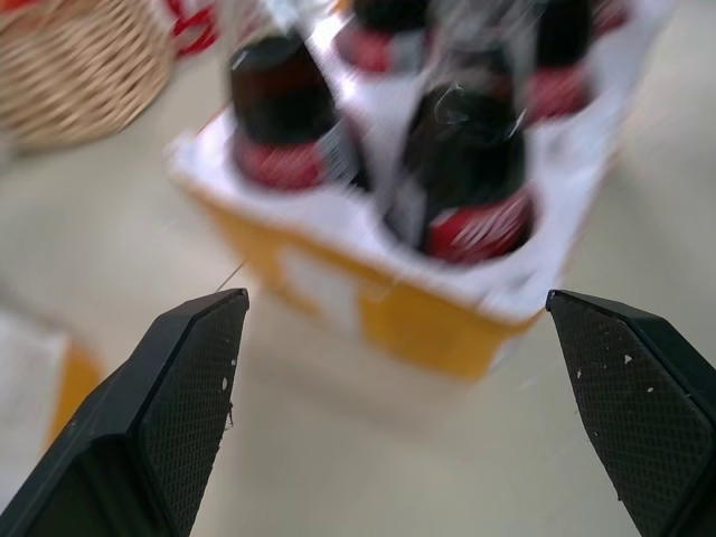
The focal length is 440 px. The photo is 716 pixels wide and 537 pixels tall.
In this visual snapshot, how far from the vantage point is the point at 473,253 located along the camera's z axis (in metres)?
0.158

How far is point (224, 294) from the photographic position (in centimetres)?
9.3

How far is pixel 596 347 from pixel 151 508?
8.0 centimetres

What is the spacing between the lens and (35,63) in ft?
1.002

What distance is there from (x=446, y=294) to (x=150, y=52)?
1.109 feet

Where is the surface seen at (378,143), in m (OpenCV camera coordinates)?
(0.009, -0.056, 0.194)

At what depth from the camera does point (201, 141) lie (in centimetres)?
19.9

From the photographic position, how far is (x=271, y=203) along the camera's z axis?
180mm

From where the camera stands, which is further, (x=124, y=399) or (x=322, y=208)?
(x=322, y=208)

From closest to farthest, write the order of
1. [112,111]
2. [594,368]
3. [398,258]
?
[594,368]
[398,258]
[112,111]

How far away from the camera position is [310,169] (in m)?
0.180

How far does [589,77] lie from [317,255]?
6.10 inches

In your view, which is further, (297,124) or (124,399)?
(297,124)

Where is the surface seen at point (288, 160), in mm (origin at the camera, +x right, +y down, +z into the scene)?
(-28, -45, 178)

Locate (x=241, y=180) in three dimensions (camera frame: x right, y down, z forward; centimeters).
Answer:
(-5.0, -3.9, 18.7)

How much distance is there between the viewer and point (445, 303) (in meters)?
0.153

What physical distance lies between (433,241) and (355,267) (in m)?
0.031

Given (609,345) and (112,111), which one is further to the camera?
(112,111)

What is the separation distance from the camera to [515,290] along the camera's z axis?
0.147 metres

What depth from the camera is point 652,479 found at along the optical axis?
66mm

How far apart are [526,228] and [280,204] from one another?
95 millimetres

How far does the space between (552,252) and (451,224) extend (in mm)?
36

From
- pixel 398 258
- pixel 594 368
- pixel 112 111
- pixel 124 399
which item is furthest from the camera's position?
pixel 112 111
